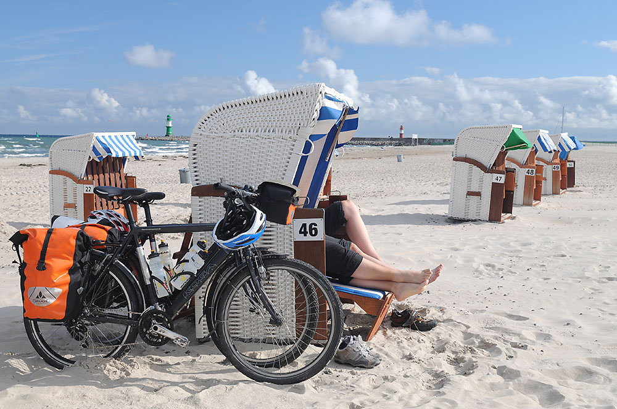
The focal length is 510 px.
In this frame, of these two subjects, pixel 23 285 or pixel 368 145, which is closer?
pixel 23 285

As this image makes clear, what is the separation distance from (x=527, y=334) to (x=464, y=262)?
7.60ft

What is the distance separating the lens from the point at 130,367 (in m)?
3.07

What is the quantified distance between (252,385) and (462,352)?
146 centimetres

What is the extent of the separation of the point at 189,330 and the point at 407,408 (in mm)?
1766

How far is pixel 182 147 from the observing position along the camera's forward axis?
51.2 metres

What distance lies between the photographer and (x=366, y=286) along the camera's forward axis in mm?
3688

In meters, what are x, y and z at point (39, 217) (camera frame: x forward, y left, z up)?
(9.70, 5.11, -0.24)

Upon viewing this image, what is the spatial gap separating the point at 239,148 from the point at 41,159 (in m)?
29.8

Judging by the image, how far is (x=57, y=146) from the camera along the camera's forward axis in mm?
8430

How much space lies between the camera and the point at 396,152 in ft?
134

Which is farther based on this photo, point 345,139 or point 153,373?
point 345,139

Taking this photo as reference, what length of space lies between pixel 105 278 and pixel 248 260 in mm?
925

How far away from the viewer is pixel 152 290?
3098mm

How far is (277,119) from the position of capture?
3.46m

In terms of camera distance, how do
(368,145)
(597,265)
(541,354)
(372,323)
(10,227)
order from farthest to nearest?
(368,145) → (10,227) → (597,265) → (372,323) → (541,354)

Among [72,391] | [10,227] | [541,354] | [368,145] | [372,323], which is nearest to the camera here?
[72,391]

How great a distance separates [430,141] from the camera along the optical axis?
7969 centimetres

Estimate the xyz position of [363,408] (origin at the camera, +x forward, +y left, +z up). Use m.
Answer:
(2.66, -0.28, -1.06)

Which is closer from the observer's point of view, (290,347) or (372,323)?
(290,347)

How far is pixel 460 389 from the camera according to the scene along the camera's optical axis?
2.85 metres

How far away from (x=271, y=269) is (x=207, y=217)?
80 cm

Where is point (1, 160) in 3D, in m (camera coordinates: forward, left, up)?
(28.75, 17.30, 2.49)
